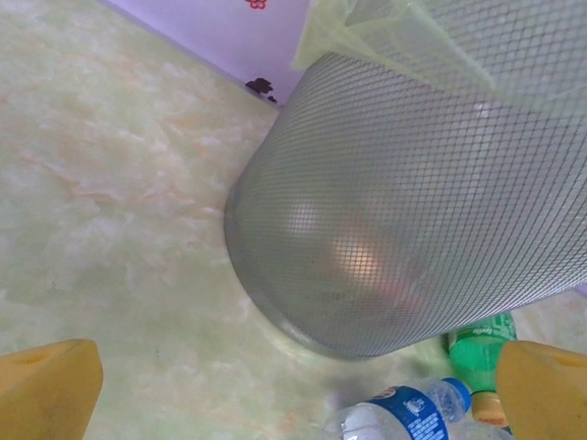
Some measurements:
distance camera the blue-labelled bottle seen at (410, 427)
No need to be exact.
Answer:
approx. 25 cm
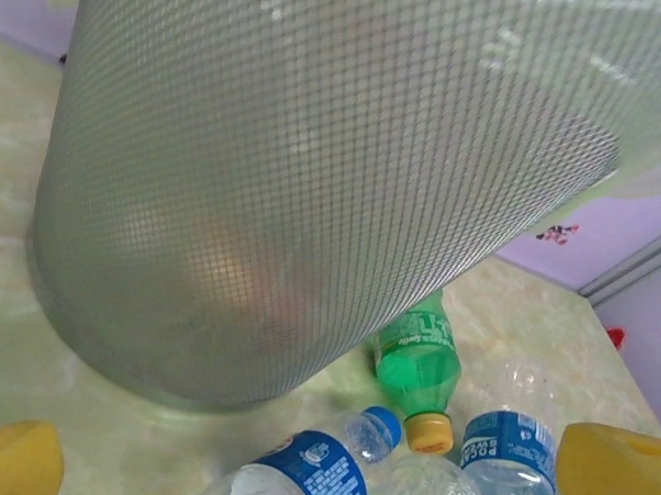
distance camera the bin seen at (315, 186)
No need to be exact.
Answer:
approx. 16 cm
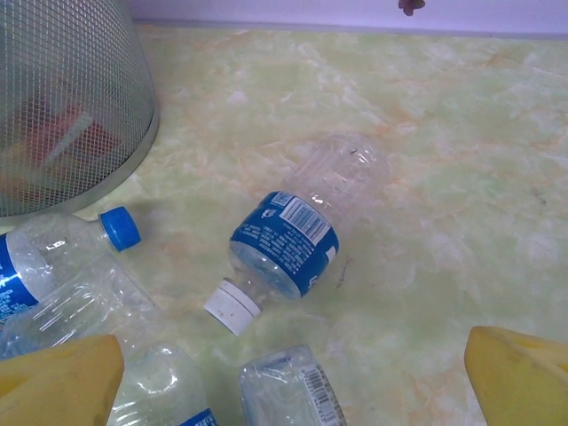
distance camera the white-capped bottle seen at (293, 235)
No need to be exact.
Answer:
approx. 21 cm
